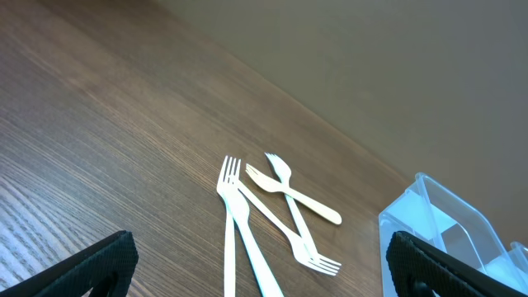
### Is the container near (430, 214) positioned to the left or right of the gripper in this frame?
A) left
B) right
B

### Would moving the gripper 10 centimeters in its pointing direction leave it still before the container near (430, 214)?
A) No
B) Yes
B

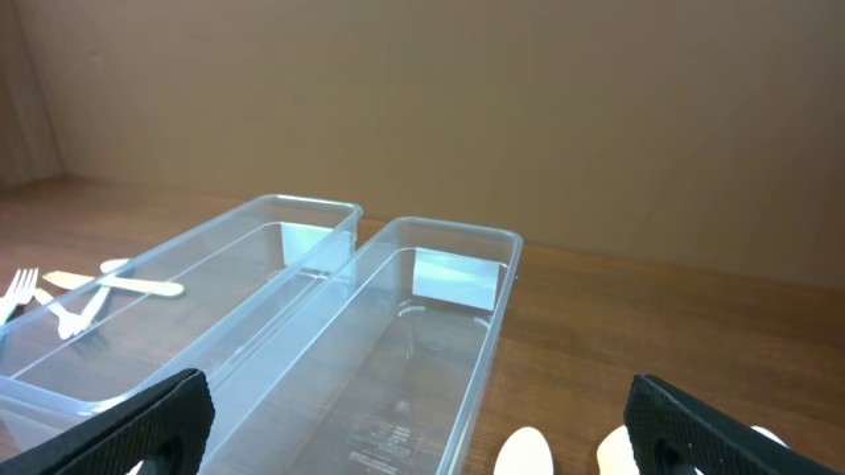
### Is the container near (256, 257) positioned to the left or right of the gripper in this frame?
A) right
B) left
B

### Would moving the gripper 19 centimeters in its pointing direction leave it still before the container near (256, 257)?
A) Yes
B) No
A

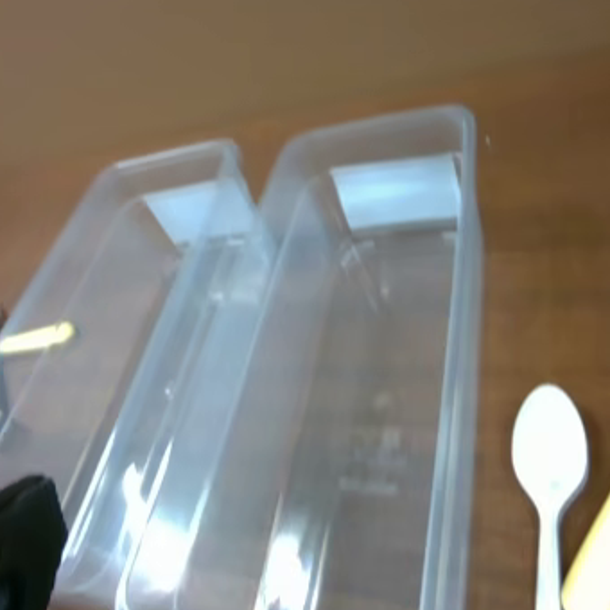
### Is the container near (305, 494) positioned to the left or right of the gripper in this frame?
A) right
B) left
B

### Would moving the gripper 30 centimeters in its pointing direction leave it still before the container near (305, 494)?
A) Yes
B) No
B

